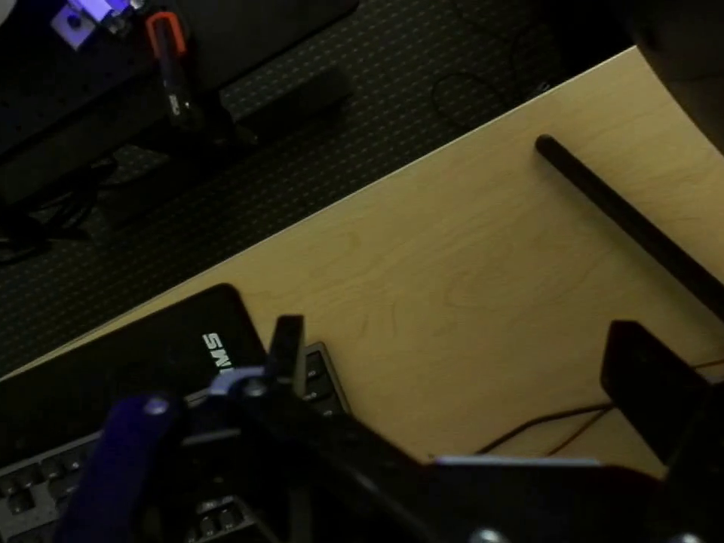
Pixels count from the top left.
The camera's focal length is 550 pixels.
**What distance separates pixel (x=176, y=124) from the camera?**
around 0.501 m

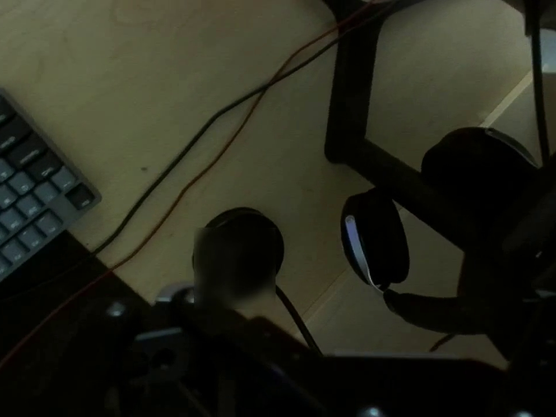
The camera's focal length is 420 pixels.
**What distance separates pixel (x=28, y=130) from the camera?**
around 0.370 m

